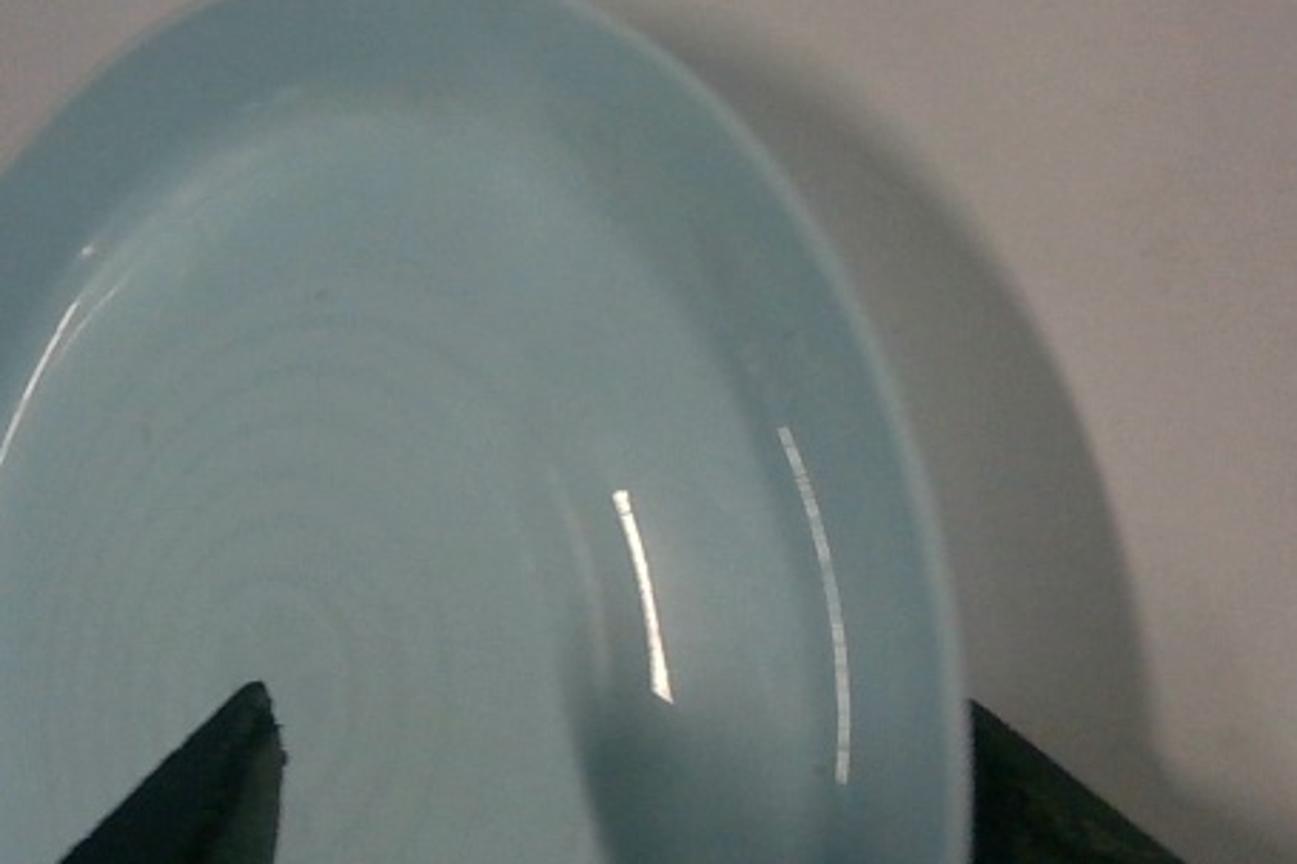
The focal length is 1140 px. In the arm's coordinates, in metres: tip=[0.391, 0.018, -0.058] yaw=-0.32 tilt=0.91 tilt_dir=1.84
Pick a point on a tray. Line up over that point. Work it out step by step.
Tray: pixel (369, 449)
Spot straight below the gripper: (700, 721)
Offset right in the picture ≈ -0.046 m
Offset up in the picture ≈ 0.034 m
Picture right, in the arm's axes = (cos(yaw), sin(yaw)) = (cos(-0.32), sin(-0.32)) = (0.949, -0.315)
Picture up, in the arm's axes = (-sin(yaw), cos(yaw)) = (0.315, 0.949)
Move = offset right * picture right + offset up * picture up = -0.046 * (0.949, -0.315) + 0.034 * (0.315, 0.949) = (-0.033, 0.047) m
Target = tip + move = (0.391, 0.018) + (-0.033, 0.047) = (0.358, 0.065) m
Distance to move = sqrt((-0.033)^2 + 0.047^2) = 0.057 m
Lined up before the move (within 0.02 m)? 0.057 >= 0.02, so no
